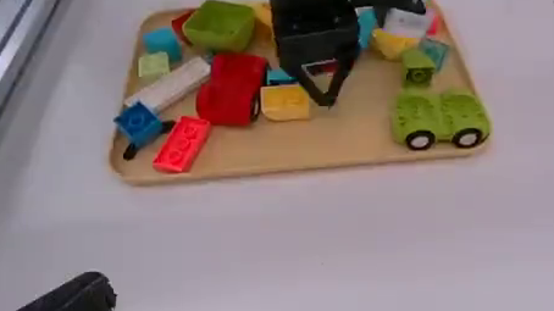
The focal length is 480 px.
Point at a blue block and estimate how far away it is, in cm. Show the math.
Position in the image: (138, 122)
Opposite edges: (124, 109), (152, 138)
Span in pixels = sqrt((152 - 124)^2 + (138 - 109)^2) = 40 px
True span: about 3.8 cm
Depth = focal length * true span / span in pixels = 480 * 3.8 / 40 = 45.6 cm
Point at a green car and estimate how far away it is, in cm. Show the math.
Position in the image: (428, 118)
Opposite edges: (392, 120), (488, 120)
Span in pixels = 488 - 392 = 96 px
True span: about 9.6 cm
Depth = focal length * true span / span in pixels = 480 * 9.6 / 96 = 48.0 cm
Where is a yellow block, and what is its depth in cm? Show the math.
Position in the image: (284, 103)
Opposite edges: (283, 85), (286, 120)
Span in pixels = sqrt((286 - 283)^2 + (120 - 85)^2) = 35 px
True span: about 3.7 cm
Depth = focal length * true span / span in pixels = 480 * 3.7 / 35 = 50.7 cm
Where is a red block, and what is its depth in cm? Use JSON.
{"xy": [182, 146], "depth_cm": 46.3}
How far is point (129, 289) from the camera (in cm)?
38.4
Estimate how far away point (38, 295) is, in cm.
37.9
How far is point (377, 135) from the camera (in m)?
0.49
